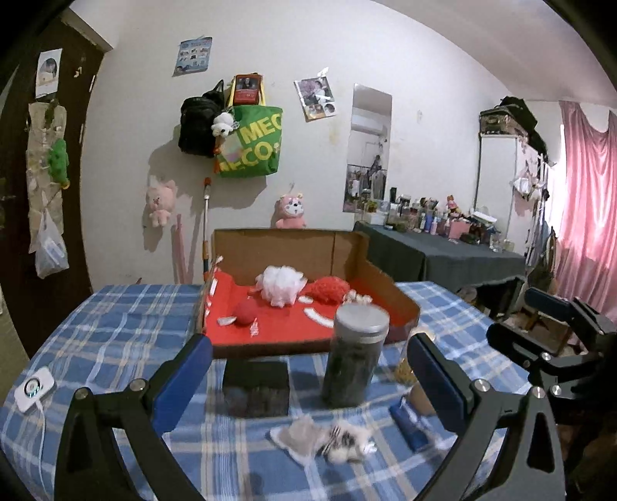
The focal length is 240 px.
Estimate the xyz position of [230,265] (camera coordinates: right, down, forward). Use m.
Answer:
(-0.180, -0.004, 0.522)

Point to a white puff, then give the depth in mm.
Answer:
[282, 285], 455 mm

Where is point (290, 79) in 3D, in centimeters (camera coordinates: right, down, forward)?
(-10.9, -110.6, 106.1)

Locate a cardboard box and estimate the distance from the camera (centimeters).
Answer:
[401, 305], 42.1 centimeters

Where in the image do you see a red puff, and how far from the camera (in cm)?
[328, 289], 49.6 cm

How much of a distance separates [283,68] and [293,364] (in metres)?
1.497

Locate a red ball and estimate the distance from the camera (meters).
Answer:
[245, 313], 0.394 meters

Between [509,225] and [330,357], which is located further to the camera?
[509,225]

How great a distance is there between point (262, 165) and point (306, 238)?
2.307 ft

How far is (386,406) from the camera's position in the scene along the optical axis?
0.833ft

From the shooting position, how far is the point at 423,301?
1.814 feet

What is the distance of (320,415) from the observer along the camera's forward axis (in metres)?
0.236

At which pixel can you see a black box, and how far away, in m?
(257, 387), 0.206 m

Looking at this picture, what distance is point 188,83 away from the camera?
912mm

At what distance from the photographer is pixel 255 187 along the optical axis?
4.130 ft

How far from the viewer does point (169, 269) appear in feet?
4.183

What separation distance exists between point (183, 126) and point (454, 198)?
198.1cm

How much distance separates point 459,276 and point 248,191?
119.8cm

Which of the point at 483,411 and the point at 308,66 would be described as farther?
the point at 308,66

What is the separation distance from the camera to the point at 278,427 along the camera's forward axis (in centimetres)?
21.7

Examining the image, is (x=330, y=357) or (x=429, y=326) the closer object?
(x=330, y=357)

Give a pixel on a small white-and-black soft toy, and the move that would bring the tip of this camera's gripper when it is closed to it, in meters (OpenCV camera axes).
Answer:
[343, 443], offset (0.037, 0.150, 0.065)

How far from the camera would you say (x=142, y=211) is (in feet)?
3.648
